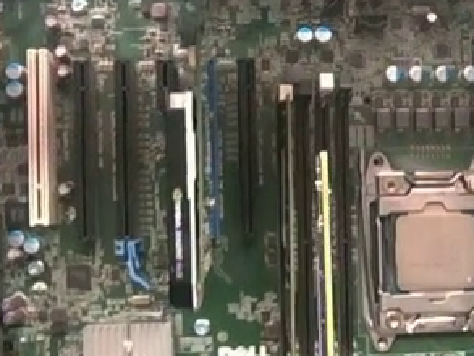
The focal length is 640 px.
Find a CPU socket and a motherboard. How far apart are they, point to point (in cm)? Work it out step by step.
CPU socket: at (434, 246), depth ~ 33.1 cm
Motherboard: at (287, 182), depth ~ 32.0 cm
Gap in the image plane ~ 8.3 cm
Depth gap = 33.1 - 32.0 = 1.1 cm
Distance = sqrt(gap in the image plane**2 + depth gap**2) = sqrt(8.3**2 + 1.1**2) = 8.4 cm
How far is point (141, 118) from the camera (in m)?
0.33
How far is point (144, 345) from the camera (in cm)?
31.7
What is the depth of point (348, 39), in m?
0.34
